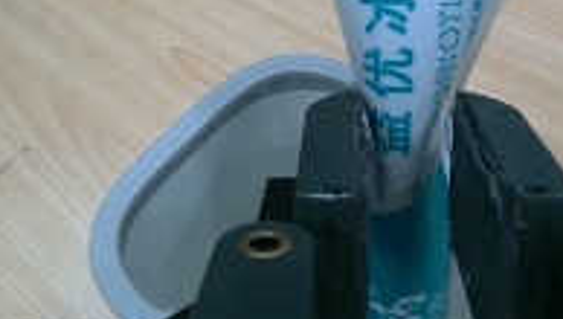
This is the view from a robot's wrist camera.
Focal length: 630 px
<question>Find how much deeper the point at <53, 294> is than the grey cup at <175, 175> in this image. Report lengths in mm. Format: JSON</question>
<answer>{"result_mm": 102}</answer>
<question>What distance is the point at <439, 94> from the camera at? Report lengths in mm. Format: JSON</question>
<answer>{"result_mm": 87}</answer>
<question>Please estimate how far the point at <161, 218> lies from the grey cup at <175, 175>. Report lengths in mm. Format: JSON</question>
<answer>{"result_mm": 11}</answer>
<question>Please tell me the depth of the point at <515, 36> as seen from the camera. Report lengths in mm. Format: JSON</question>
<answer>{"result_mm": 298}</answer>
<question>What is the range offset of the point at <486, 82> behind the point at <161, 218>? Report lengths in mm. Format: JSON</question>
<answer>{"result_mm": 129}</answer>
